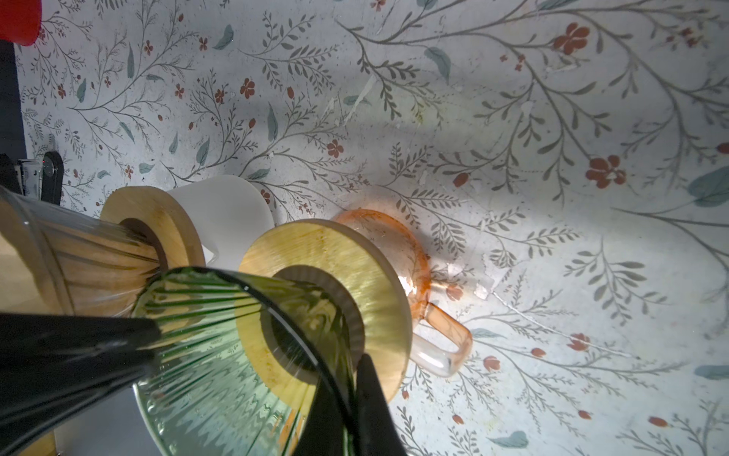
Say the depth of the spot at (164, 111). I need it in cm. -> 28.5 cm
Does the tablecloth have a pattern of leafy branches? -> Yes, it does.
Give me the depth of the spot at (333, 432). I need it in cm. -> 6.0 cm
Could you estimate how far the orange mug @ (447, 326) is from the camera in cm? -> 19.5 cm
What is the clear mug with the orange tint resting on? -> The mug is resting on a floral-patterned cloth.
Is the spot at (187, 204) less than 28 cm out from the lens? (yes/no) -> Yes
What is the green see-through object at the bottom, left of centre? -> It is a green, ribbed, transparent vessel that looks like a glass or cup.
